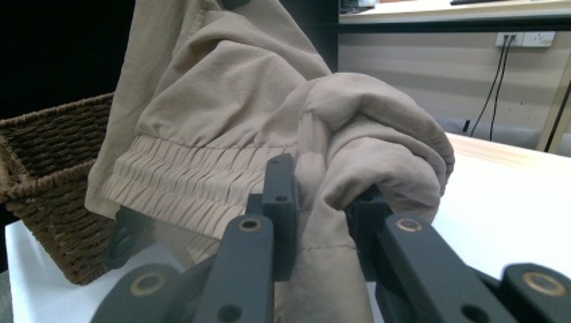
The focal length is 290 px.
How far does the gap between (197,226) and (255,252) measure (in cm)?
9.2

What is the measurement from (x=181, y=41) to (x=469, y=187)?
0.345m

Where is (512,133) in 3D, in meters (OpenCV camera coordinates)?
(1.025, -0.123, 1.309)

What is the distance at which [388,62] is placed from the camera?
58.77 inches

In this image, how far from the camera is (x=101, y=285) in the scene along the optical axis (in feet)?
0.957

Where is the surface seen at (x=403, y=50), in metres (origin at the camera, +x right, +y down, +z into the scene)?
(0.575, -0.538, 1.416)

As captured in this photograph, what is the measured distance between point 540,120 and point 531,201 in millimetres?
1213

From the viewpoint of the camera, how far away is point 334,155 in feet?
0.344

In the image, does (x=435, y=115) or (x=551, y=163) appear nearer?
(x=551, y=163)

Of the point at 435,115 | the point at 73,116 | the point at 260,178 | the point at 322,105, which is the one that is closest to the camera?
the point at 322,105

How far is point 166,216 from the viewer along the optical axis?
6.48 inches

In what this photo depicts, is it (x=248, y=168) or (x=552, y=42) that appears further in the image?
(x=552, y=42)

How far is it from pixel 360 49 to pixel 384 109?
1594 mm

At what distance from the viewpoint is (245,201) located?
5.82 inches

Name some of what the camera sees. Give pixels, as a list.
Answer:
- gathered elastic band (195, 178)

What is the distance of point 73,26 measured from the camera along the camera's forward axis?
92.7cm

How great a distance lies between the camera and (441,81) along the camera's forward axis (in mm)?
1372

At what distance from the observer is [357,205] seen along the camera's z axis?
3.27 inches
